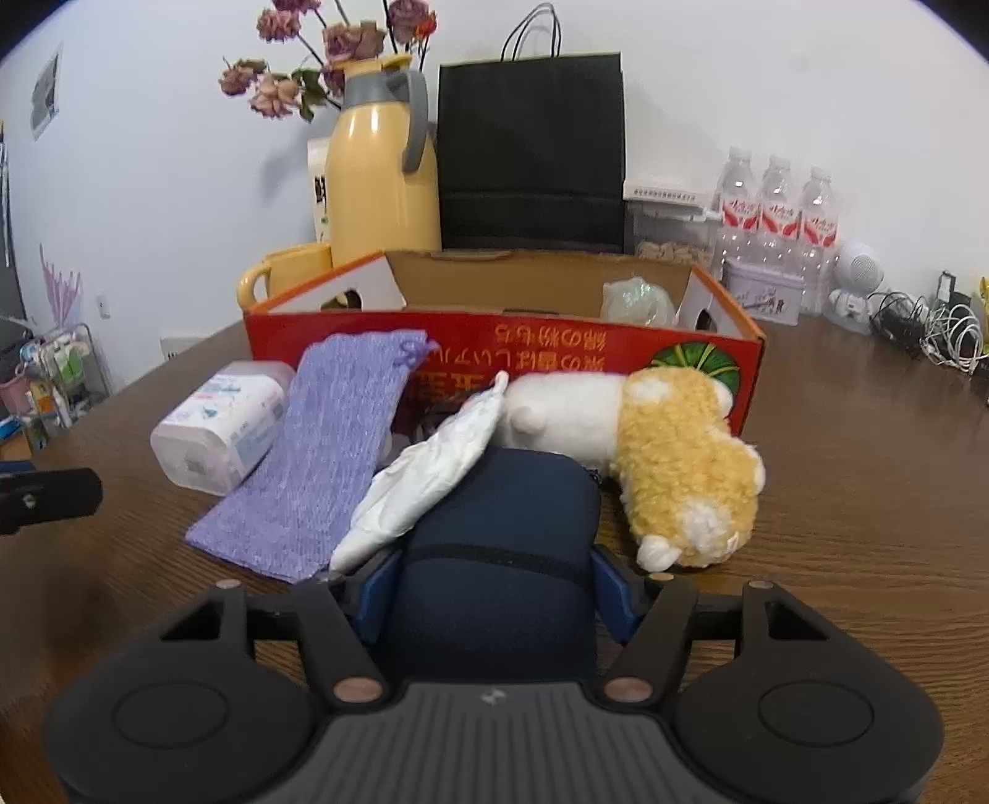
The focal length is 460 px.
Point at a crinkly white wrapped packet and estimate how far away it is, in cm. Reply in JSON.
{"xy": [427, 477], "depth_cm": 14.4}
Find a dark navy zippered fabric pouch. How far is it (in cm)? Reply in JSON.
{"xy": [501, 526], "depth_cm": 13.4}
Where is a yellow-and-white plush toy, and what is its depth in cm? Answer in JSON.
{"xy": [674, 470], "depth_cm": 16.1}
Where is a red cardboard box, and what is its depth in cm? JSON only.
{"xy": [495, 347], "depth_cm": 24.9}
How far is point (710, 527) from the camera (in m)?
0.153
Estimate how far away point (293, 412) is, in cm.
23.6
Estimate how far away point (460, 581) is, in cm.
11.9
